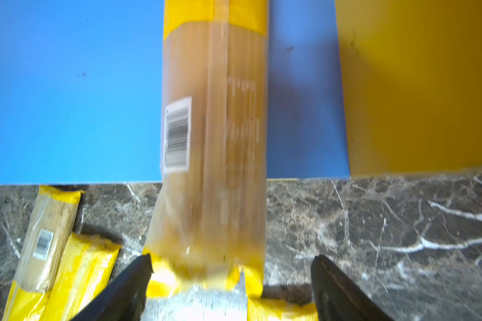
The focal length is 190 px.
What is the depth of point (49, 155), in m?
0.18
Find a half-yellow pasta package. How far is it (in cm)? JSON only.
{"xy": [201, 18], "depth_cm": 11.2}
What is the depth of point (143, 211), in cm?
30.5
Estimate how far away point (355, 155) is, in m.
0.12
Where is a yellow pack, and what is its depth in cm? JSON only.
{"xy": [90, 253], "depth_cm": 28.2}
